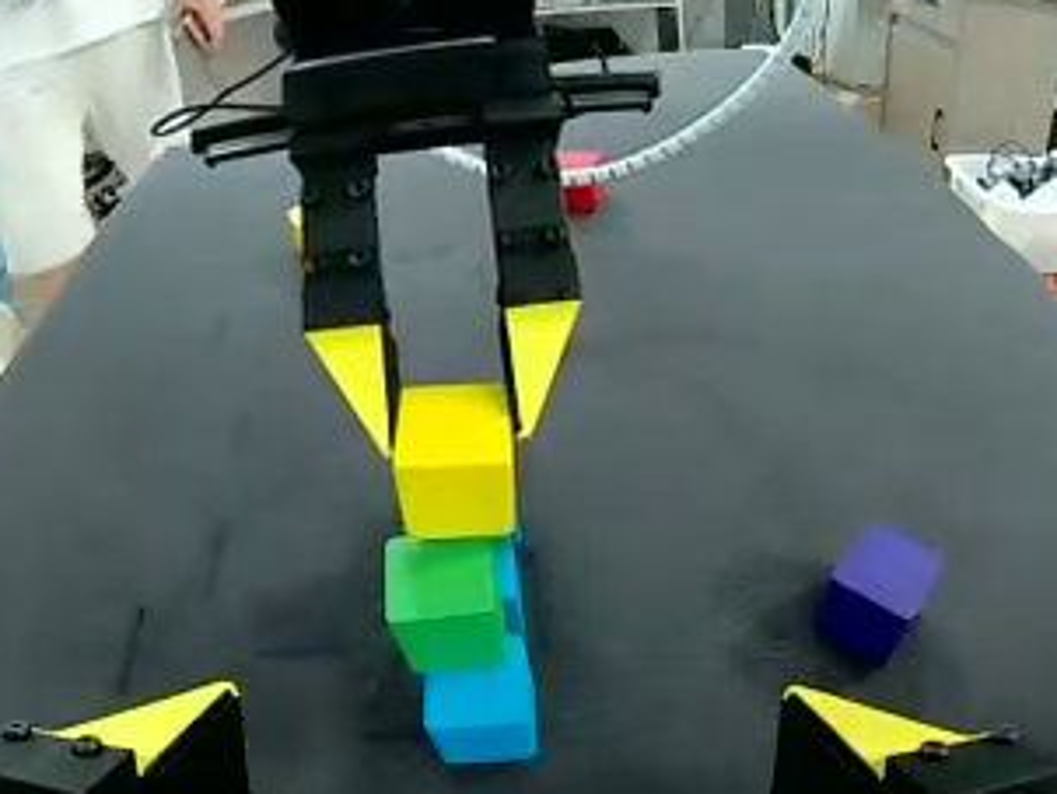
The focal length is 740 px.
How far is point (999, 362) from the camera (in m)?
0.32
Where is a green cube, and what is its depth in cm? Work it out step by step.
Pixel: (446, 585)
Opposite edges: (448, 543), (448, 669)
Size in pixels = 669 − 543 = 126 px
True size ≈ 3.7 cm
Distance from the camera = focal length × true size / size in pixels = 740 × 3.7 / 126 = 21.7 cm
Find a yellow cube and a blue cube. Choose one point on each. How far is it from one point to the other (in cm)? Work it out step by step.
Yellow cube: at (453, 480), depth ≈ 19.1 cm
Blue cube: at (477, 708), depth ≈ 20.3 cm
Difference across the image ≈ 6.8 cm
Depth difference = 20.3 − 19.1 = 1.2 cm
Straight-line distance = √(difference across the image² + depth difference²) = √(6.8² + 1.2²) = 6.9 cm
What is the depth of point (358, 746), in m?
0.23
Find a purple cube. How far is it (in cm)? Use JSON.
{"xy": [887, 571], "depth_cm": 21.5}
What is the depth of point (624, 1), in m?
2.37
